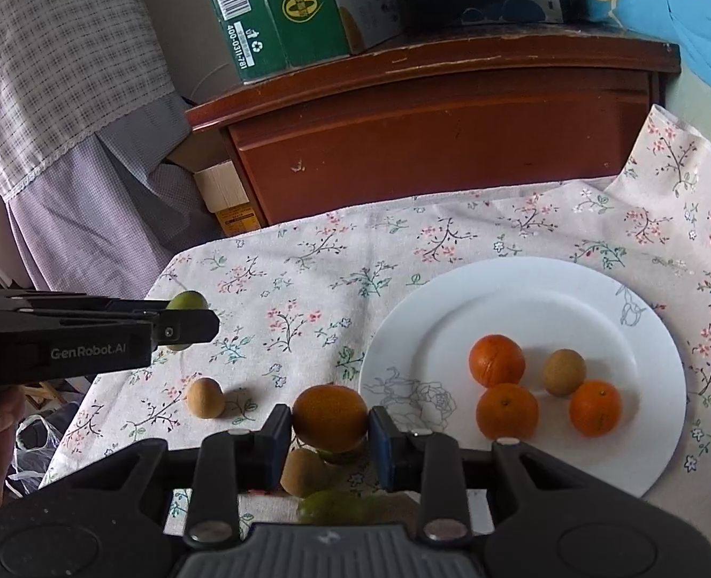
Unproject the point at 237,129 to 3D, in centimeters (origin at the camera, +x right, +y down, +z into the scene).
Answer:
(-11.9, -16.8, 37.9)

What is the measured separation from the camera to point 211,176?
56.2 centimetres

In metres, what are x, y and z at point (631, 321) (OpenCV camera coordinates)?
(0.185, 0.017, 0.220)

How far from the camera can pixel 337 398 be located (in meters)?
0.140

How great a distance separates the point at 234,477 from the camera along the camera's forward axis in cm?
7.0

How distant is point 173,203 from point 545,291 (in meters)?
0.530

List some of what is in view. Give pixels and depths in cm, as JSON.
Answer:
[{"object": "white plate", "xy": [654, 443], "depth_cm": 15.5}, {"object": "small tan fruit", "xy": [206, 398], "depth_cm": 25.4}, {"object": "brownish fruit", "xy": [304, 472], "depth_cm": 19.3}, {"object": "orange fruit", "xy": [330, 417], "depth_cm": 13.6}]

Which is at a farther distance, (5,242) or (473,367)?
(5,242)

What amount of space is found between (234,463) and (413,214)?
0.340 metres

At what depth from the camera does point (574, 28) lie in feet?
1.003

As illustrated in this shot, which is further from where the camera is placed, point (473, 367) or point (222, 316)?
point (222, 316)

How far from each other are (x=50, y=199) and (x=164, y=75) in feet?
0.975

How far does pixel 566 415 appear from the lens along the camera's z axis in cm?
19.4

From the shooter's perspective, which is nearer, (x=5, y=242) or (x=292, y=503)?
(x=292, y=503)

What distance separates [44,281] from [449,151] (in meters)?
0.685

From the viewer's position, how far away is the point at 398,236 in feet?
1.212

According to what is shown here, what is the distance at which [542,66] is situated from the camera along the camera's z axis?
28.9 centimetres

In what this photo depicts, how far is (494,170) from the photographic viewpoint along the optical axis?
1.219 ft
